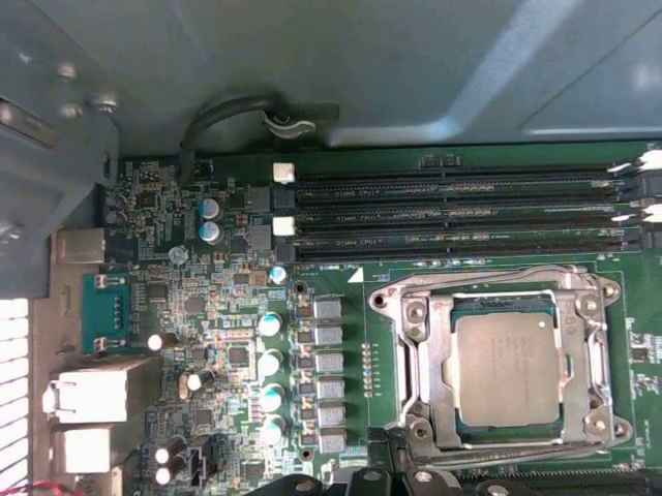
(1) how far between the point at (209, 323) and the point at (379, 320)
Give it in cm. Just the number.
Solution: 6.9
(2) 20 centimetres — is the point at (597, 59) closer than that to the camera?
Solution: yes
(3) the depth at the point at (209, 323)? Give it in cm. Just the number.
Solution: 16.7
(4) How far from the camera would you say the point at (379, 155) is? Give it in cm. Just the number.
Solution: 17.1
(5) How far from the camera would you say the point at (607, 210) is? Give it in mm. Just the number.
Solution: 167
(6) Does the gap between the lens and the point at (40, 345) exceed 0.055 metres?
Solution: yes
